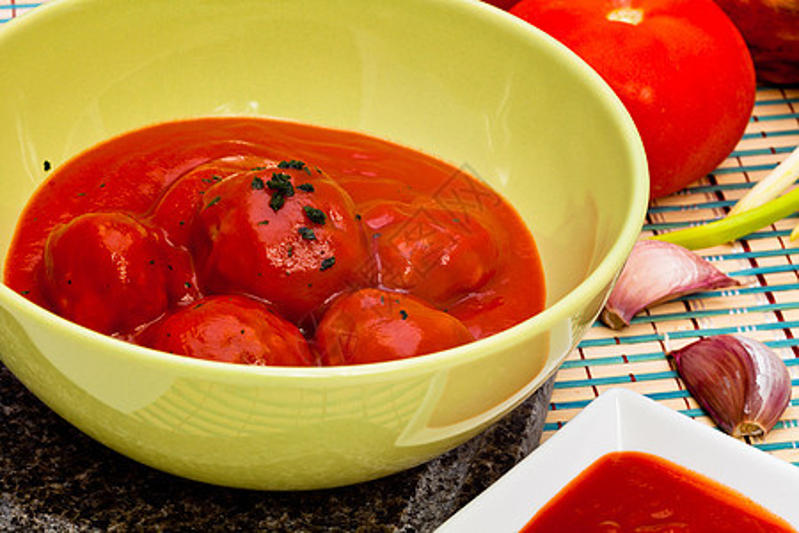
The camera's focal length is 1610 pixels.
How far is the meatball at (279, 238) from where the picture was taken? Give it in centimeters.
32.1 centimeters
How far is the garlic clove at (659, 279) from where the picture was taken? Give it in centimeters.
42.0 centimeters
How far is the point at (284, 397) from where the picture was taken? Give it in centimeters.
28.6 centimeters
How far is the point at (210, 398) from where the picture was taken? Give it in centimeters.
28.7 centimeters
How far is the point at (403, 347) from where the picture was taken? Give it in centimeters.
31.0 centimeters
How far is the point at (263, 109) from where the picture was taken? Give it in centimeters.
40.8 centimeters
